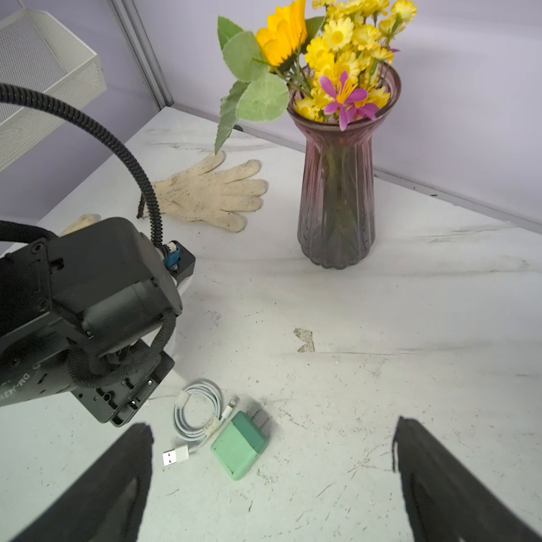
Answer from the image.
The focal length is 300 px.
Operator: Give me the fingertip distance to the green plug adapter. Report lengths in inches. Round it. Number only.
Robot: 10
